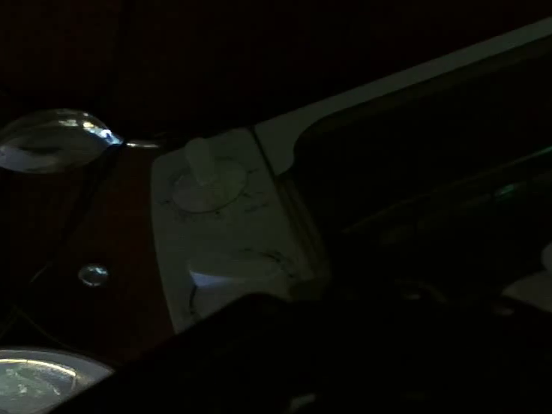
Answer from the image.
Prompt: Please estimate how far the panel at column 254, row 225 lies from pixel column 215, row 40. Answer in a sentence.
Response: My estimate is 11.2 cm.

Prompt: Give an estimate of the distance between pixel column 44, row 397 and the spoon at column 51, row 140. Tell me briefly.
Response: Around 25.6 cm.

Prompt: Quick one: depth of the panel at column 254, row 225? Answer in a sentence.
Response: That's 25.8 cm.

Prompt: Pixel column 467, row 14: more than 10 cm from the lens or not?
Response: yes

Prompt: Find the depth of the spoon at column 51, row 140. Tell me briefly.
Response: Looks like 28.7 cm.

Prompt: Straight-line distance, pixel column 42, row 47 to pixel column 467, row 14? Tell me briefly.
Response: Around 24.5 cm.

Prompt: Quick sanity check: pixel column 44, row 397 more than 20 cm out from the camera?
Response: yes

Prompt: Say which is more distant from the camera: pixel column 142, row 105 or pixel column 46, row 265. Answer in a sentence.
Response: It would be pixel column 46, row 265.

